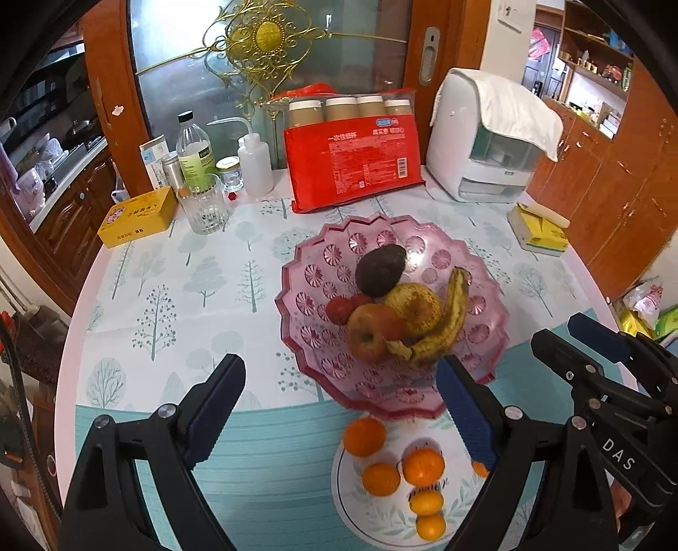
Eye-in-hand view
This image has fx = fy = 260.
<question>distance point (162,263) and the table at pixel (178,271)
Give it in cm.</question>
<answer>4.8</answer>
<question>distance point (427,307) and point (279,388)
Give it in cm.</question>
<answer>19.5</answer>
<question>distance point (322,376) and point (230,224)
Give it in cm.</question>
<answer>34.3</answer>
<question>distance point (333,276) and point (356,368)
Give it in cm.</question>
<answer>12.8</answer>
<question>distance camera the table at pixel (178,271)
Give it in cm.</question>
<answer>37.5</answer>
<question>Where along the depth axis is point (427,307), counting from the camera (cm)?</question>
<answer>28.8</answer>
